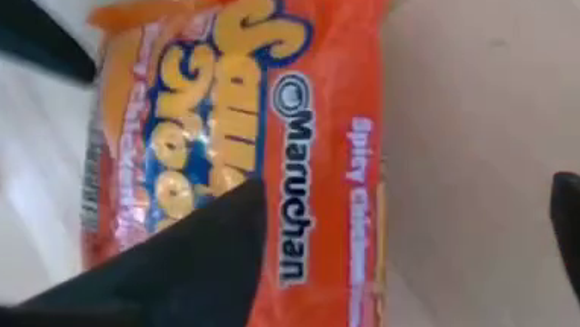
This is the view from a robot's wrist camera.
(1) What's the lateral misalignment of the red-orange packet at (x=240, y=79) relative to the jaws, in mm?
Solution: Just about 41 millimeters to the left.
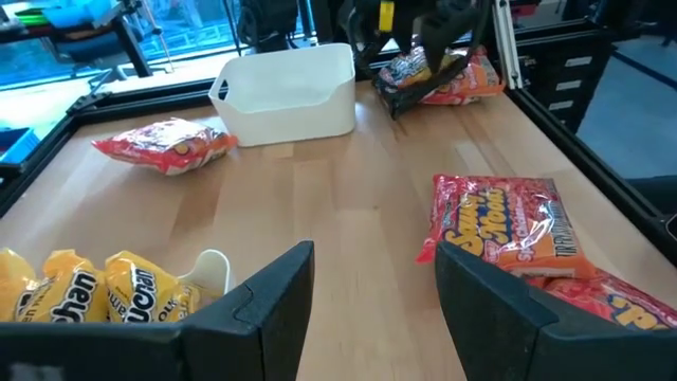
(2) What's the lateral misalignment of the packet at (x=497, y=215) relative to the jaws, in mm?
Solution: Just about 123 millimeters to the right.
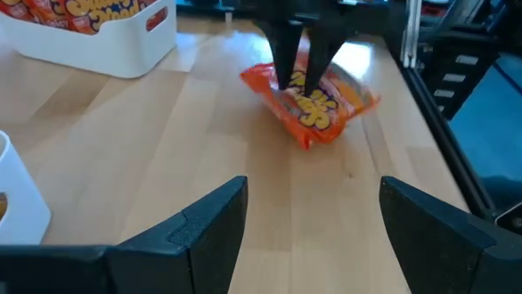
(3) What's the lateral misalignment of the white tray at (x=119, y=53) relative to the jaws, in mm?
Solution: Just about 213 millimeters to the left.
